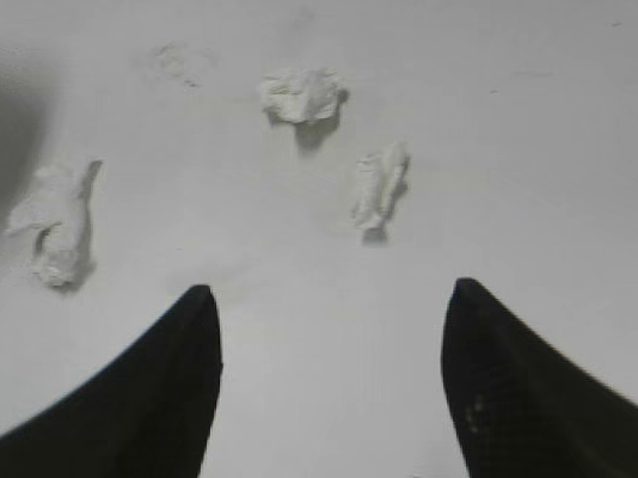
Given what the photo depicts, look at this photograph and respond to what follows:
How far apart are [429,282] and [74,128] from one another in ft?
0.883

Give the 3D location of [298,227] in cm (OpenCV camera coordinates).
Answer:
(-1.3, -0.7, 37.5)

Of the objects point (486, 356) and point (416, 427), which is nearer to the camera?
point (486, 356)

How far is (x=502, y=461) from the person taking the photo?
9.0 centimetres

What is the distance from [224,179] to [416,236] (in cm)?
13.3

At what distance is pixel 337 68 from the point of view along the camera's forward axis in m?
0.431

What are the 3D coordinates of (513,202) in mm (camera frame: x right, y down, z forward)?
(125, -23, 372)

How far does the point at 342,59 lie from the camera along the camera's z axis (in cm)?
43.5

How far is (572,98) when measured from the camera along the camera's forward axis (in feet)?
1.328

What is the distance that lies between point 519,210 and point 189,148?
0.737 feet

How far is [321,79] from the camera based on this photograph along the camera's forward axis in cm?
39.5

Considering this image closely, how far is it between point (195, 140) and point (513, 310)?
23.8 cm

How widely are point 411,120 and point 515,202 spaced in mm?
92

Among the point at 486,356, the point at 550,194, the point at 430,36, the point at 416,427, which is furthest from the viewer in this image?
the point at 430,36

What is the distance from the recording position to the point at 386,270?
0.358 metres

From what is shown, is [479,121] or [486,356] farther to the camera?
[479,121]

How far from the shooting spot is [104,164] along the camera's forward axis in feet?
1.327

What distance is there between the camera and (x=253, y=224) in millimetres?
378

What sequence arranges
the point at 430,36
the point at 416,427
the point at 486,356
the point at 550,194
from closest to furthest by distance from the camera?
the point at 486,356, the point at 416,427, the point at 550,194, the point at 430,36

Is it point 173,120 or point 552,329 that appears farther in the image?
point 173,120

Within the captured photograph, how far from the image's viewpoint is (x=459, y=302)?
109mm

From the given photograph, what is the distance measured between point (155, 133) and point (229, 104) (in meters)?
0.056

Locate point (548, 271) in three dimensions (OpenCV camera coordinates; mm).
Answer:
(138, 20, 351)
